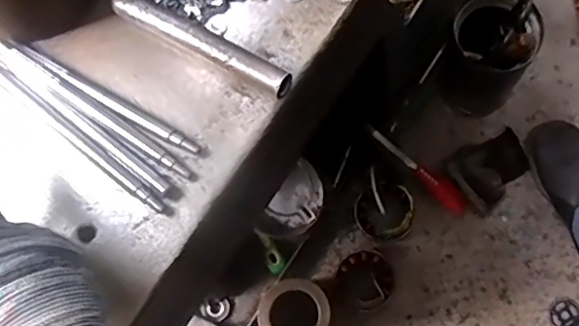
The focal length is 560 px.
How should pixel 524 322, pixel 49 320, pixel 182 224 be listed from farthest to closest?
pixel 524 322 → pixel 182 224 → pixel 49 320

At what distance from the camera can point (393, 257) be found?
81.1 cm

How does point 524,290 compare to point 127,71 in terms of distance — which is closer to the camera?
point 127,71

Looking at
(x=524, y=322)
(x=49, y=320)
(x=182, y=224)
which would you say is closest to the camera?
(x=49, y=320)

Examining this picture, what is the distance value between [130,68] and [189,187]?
10.3 centimetres

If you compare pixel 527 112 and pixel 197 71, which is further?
pixel 527 112

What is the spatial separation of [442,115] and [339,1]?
467 mm

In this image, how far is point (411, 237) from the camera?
81.8cm

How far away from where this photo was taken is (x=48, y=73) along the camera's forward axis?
1.460 feet

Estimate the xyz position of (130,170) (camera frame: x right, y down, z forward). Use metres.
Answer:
(-0.110, 0.007, 0.426)

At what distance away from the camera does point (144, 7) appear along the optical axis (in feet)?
1.465

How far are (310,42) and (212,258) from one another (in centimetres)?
44.0

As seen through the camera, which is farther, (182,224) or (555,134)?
(555,134)

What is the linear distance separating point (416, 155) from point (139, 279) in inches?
21.41

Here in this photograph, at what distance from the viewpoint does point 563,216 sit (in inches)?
30.07

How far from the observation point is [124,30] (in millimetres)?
472

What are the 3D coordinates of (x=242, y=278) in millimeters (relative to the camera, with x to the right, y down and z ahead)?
(-63, 167, 813)

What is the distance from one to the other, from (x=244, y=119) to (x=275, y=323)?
341 mm

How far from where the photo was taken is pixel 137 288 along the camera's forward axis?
0.414 m

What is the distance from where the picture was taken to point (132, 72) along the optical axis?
17.84 inches

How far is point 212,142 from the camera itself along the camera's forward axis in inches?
16.91

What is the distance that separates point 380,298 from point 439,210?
0.537 feet

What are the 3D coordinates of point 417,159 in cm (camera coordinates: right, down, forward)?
(20.1, -0.6, 85.6)
